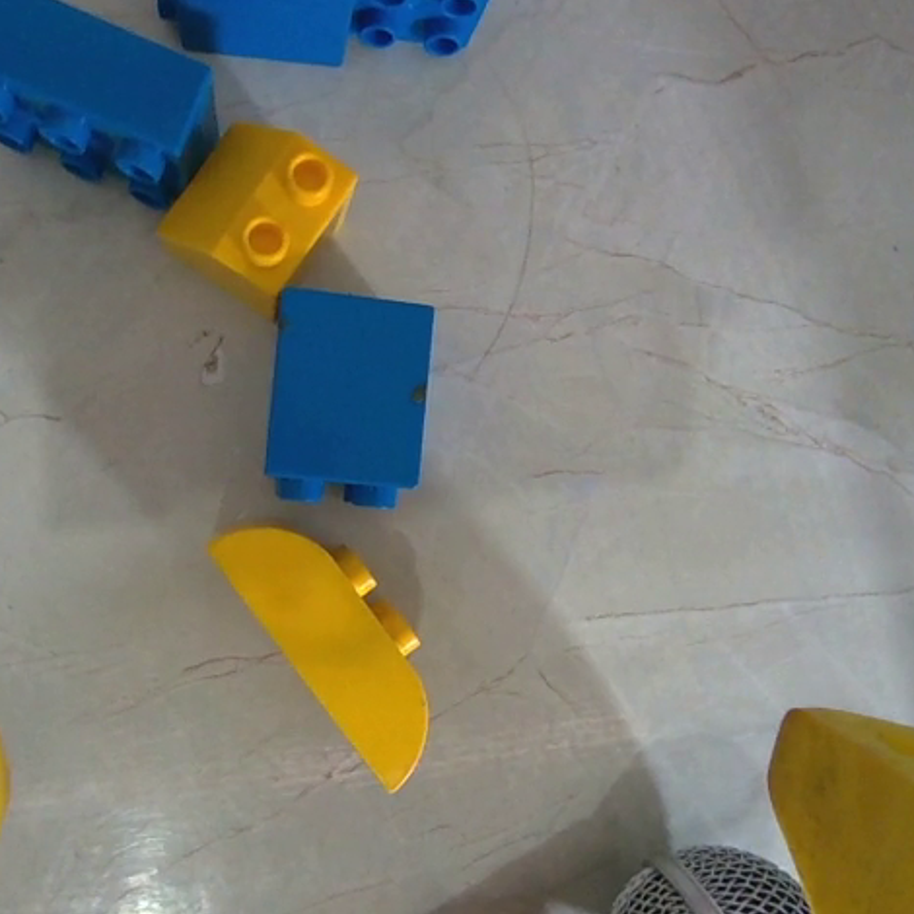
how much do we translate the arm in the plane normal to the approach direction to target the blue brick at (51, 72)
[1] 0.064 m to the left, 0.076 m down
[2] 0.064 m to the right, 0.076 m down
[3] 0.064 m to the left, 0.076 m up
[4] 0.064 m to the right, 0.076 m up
[3]

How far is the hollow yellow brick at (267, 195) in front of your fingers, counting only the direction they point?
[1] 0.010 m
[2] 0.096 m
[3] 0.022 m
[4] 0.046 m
[2]

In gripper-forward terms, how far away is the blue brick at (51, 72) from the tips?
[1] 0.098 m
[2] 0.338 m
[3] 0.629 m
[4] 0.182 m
[1]

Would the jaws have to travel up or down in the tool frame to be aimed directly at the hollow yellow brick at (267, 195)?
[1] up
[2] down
[1]

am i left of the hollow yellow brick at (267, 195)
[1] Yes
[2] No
[2]

